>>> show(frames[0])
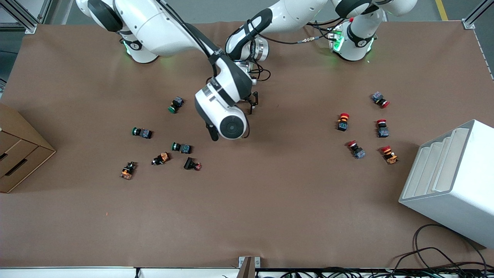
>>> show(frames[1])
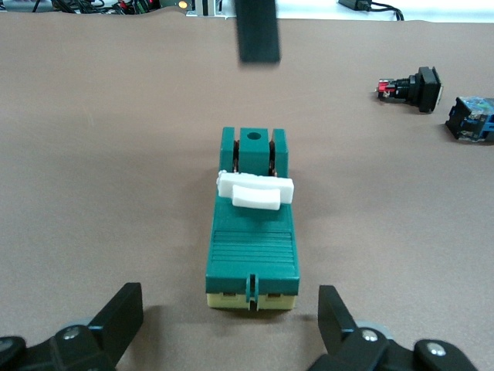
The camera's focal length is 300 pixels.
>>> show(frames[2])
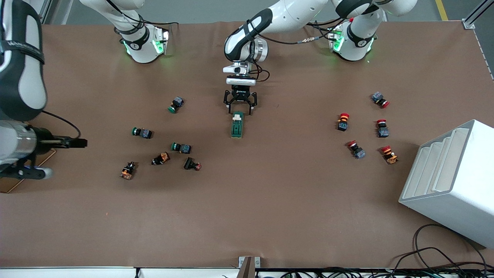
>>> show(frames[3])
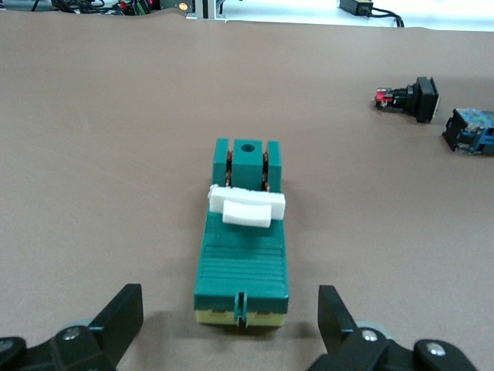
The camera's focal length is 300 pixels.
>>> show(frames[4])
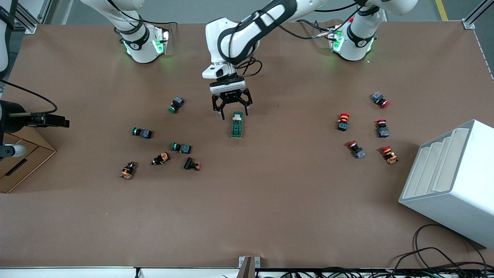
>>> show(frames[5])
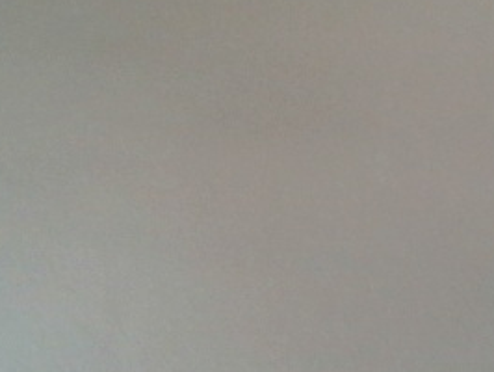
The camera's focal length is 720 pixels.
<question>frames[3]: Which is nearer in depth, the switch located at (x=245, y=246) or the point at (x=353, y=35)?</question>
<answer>the switch located at (x=245, y=246)</answer>
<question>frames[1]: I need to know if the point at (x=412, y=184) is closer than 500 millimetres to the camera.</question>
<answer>yes</answer>
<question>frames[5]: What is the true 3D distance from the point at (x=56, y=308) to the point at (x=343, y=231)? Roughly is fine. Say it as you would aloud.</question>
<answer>one hundred fifty millimetres</answer>
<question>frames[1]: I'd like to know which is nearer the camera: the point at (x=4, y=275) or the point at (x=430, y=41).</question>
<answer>the point at (x=4, y=275)</answer>
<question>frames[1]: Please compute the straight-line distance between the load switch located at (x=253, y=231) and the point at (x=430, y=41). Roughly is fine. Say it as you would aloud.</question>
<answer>five hundred seventy-nine millimetres</answer>
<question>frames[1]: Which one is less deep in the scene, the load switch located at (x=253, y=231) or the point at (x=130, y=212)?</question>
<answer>the load switch located at (x=253, y=231)</answer>
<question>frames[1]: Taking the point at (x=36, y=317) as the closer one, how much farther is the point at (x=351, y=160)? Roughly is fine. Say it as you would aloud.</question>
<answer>one hundred eight millimetres</answer>
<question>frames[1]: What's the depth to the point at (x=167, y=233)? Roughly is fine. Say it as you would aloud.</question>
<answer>one hundred ninety millimetres</answer>
